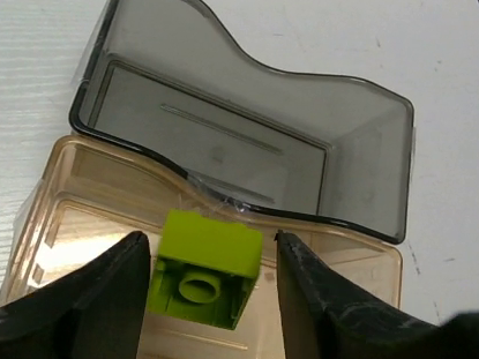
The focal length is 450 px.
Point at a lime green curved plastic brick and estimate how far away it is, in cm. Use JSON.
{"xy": [207, 267], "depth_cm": 13.4}
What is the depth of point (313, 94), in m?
0.248
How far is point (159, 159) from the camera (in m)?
0.179
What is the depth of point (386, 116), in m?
0.248
